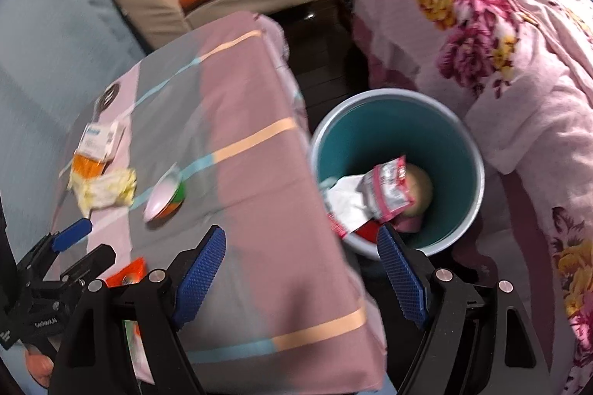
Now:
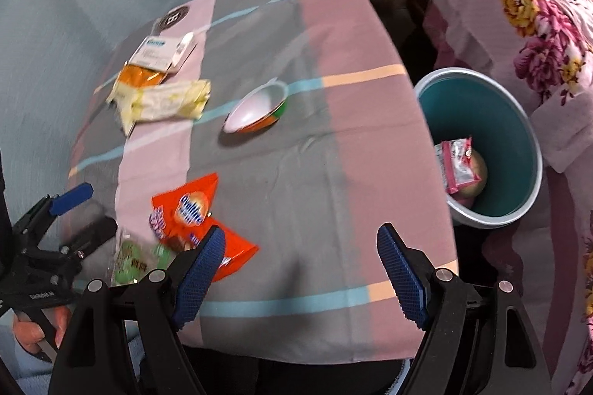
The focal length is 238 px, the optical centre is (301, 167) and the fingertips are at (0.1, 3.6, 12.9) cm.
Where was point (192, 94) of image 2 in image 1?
[122, 185]
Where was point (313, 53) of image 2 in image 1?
[208, 126]
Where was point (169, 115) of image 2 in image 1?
[111, 203]
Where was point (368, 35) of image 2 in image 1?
[257, 91]
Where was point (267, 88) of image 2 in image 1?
[169, 175]
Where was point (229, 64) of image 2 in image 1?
[148, 149]
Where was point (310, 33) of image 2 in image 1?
[205, 104]
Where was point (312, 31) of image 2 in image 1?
[207, 101]
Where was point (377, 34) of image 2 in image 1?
[266, 87]
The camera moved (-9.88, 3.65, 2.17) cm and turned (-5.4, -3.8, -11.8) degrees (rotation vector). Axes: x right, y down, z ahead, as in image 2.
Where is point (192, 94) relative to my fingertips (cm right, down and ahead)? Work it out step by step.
Match in image 1: (122, 185)
Lens distortion: too large to triangulate
Estimated depth: about 25.0 cm
Right of the camera: about -12.9 cm
Down from the camera: about -8.5 cm
From the fingertips = (right, down, depth) - fingertips = (-12.9, -8.5, 25.0) - (0.1, 3.6, 12.9) = (-13.0, -12.1, 12.1) cm
Is that point where the fingertips would close? no
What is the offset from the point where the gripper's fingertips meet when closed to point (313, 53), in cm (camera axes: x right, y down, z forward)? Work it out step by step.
Match in image 1: (208, 126)
Lens distortion: too large to triangulate
Estimated depth: about 26.0 cm
Right of the camera: about 1.4 cm
Down from the camera: about -13.5 cm
From the fingertips = (right, down, depth) - fingertips = (1.4, -13.5, 26.0) - (0.1, 3.6, 12.9) = (1.3, -17.1, 13.1) cm
Is that point where the fingertips would close? no
